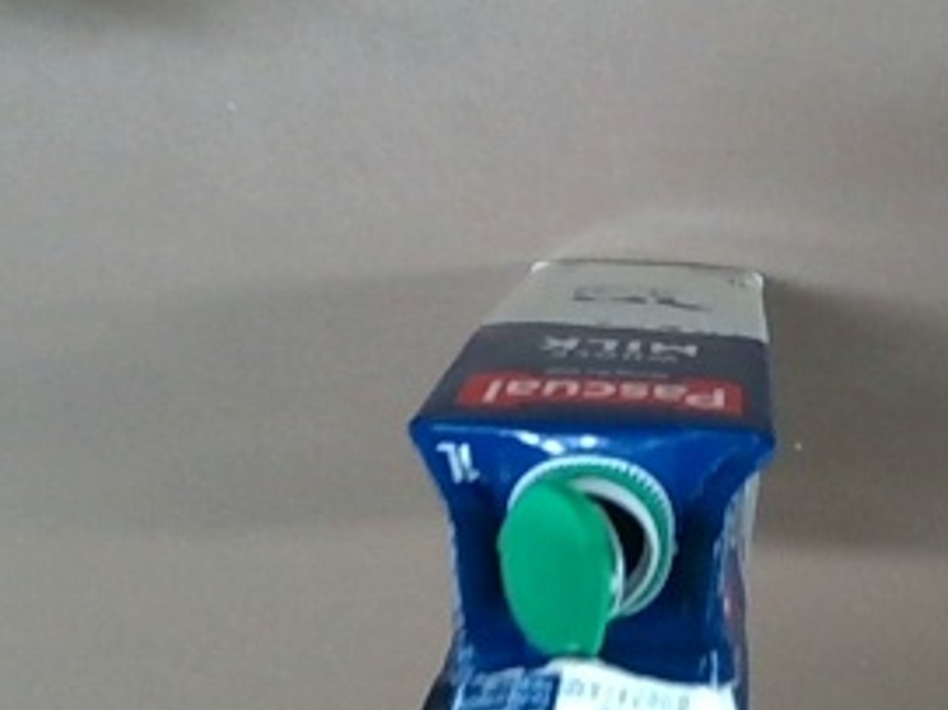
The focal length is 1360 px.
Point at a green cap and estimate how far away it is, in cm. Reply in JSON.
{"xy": [557, 543], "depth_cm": 24.7}
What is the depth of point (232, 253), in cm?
44.5
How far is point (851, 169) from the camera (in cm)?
43.3
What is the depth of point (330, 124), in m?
0.435
